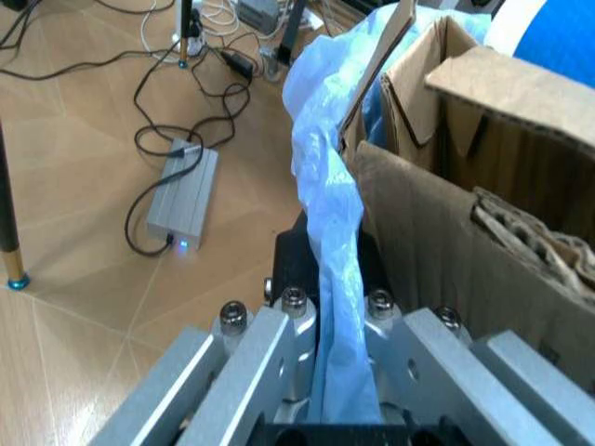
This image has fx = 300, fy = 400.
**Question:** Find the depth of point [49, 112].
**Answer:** around 83.2 cm

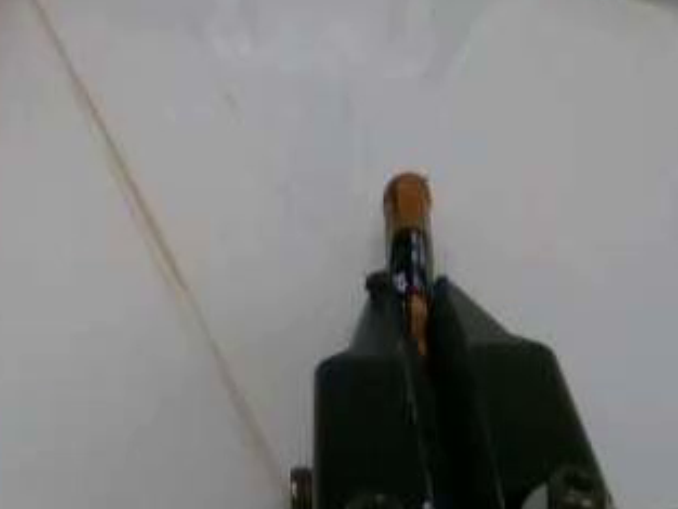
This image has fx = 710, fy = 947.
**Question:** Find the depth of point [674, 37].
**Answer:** around 19.2 cm

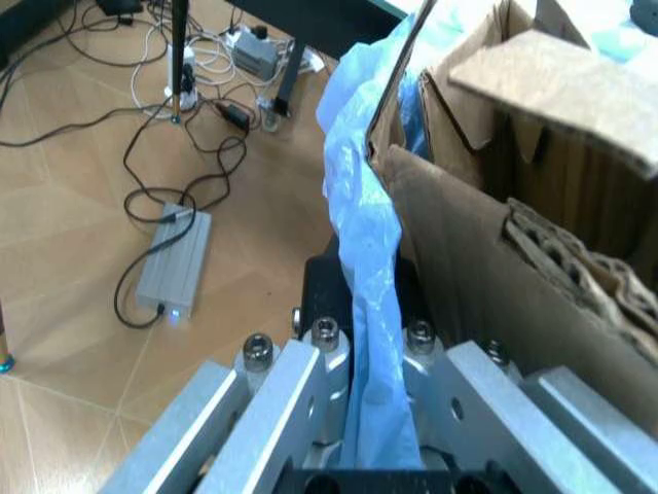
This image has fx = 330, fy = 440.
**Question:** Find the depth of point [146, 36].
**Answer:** around 136.7 cm

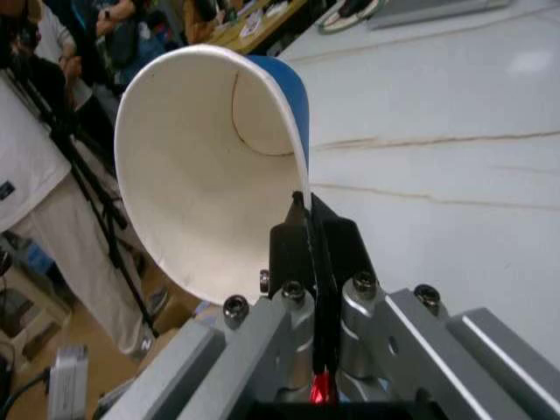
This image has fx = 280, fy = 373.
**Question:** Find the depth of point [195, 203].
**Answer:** around 19.5 cm

